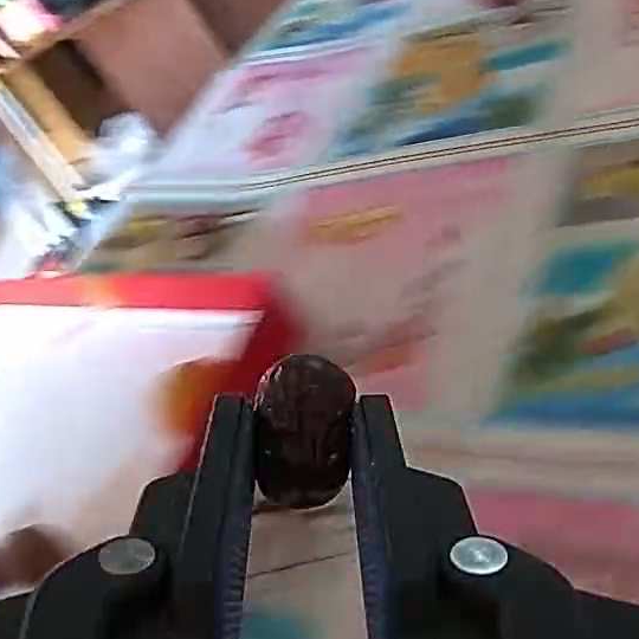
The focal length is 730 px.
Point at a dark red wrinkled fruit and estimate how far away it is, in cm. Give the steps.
Location: (301, 430)
Edges: (305, 354), (305, 508)
Size in the image = 508 - 354 = 154 px
Physical size ~ 2.6 cm
Depth = focal length * physical size / size in the image = 730 * 2.6 / 154 = 12.3 cm
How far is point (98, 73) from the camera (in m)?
2.197
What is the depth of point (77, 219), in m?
2.422
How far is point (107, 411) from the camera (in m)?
0.312
